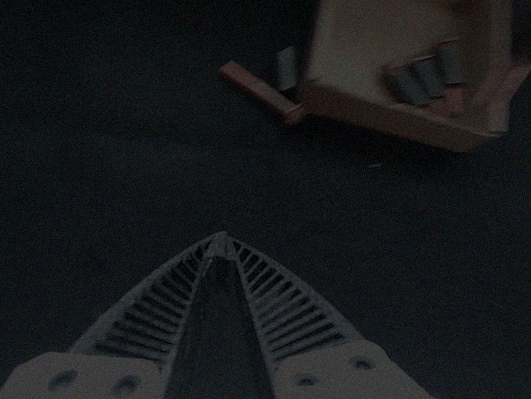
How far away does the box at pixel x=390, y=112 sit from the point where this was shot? 266mm
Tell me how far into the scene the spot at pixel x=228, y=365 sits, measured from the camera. 240mm
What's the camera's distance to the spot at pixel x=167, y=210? 257mm
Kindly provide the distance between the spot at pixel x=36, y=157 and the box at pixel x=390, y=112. 242mm
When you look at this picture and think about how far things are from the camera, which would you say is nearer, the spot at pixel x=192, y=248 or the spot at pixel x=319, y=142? the spot at pixel x=192, y=248
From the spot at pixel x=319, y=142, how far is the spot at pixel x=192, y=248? 194mm
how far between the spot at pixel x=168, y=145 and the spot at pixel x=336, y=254 143mm
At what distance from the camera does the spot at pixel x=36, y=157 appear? 251mm
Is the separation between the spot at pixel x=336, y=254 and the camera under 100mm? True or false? false
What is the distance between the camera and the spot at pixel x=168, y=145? 269mm
